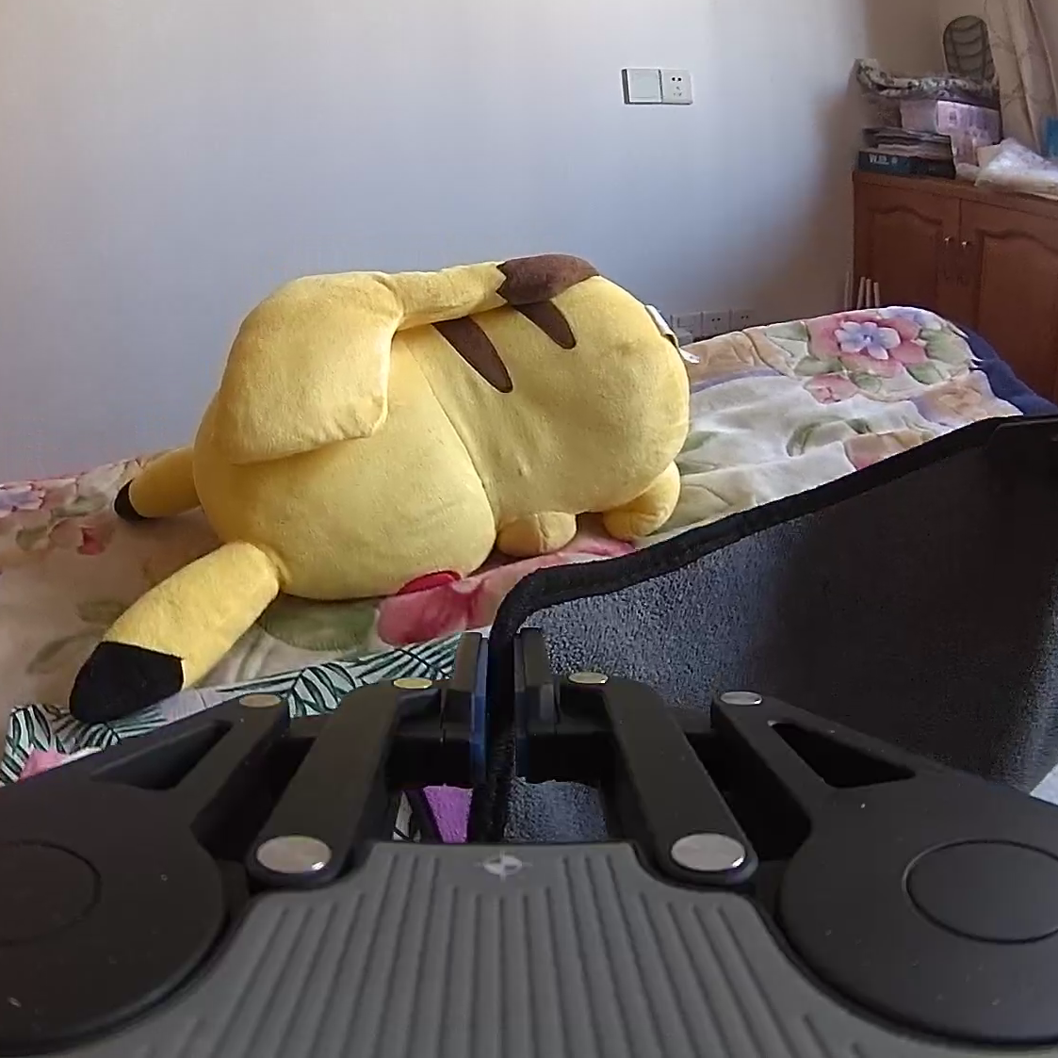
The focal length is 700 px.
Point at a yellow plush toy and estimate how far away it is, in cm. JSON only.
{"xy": [392, 431], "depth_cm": 46.3}
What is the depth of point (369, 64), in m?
1.218
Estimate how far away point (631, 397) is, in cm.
50.6
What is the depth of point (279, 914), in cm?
5.0
